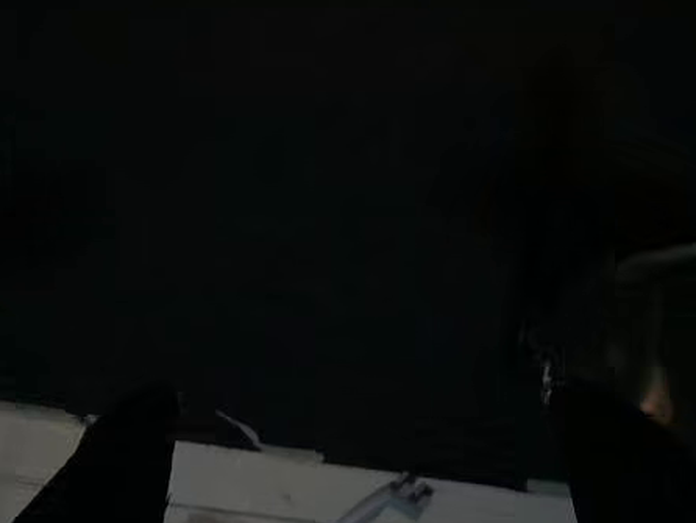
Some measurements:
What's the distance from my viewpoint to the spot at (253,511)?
Looks like 701 mm.
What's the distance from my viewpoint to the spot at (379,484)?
Looks like 682 mm.
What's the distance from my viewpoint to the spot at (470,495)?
Looks like 670 mm.
